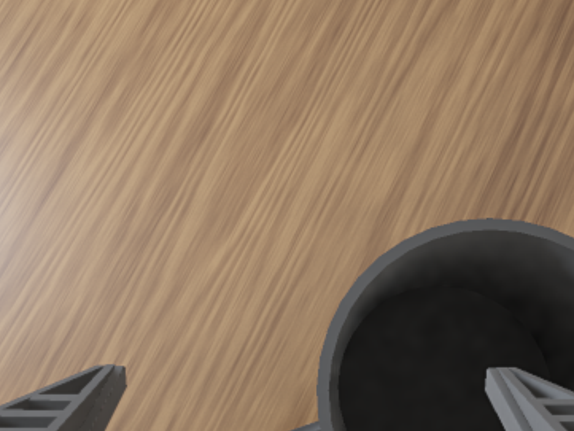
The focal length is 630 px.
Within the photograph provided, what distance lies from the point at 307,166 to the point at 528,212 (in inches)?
3.70

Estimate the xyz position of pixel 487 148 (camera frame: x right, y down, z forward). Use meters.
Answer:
(0.085, -0.028, 0.269)

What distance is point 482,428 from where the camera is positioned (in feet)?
0.778

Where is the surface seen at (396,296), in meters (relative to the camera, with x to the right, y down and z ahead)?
(0.044, 0.033, 0.253)

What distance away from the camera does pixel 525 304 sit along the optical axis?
224 mm

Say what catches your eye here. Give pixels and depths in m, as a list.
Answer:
- mug (480, 325): 0.247 m

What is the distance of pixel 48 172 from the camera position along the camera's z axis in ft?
0.942

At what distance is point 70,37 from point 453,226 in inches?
8.80

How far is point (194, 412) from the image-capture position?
253 mm

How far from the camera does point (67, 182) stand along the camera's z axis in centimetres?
28.5

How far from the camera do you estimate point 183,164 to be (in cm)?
28.1

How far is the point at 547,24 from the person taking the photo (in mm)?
280

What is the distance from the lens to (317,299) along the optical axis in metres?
0.260
